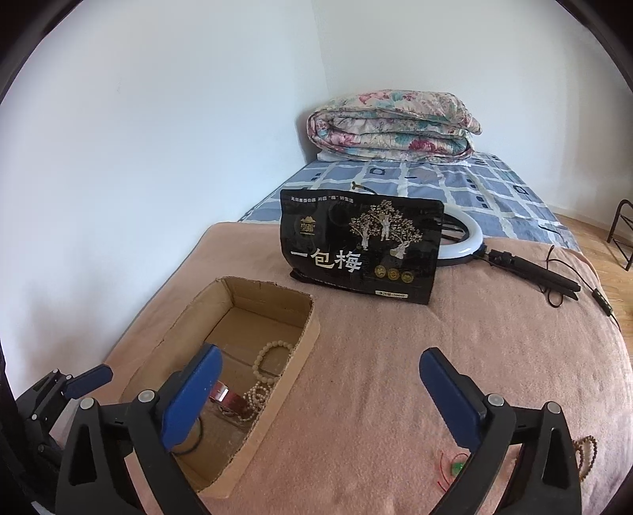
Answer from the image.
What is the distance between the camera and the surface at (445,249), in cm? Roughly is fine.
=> 37
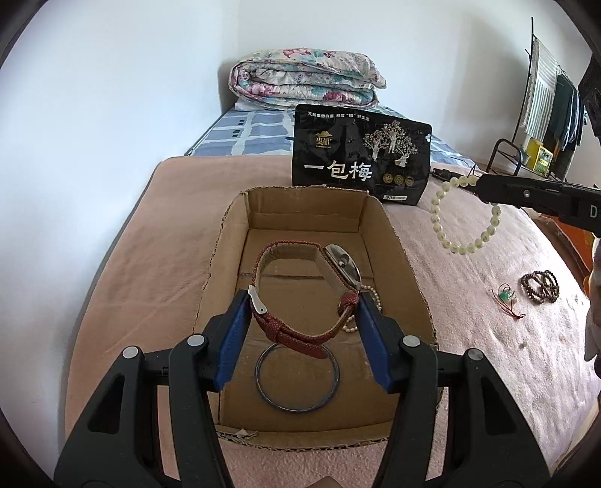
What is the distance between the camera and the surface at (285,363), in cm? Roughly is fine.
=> 18
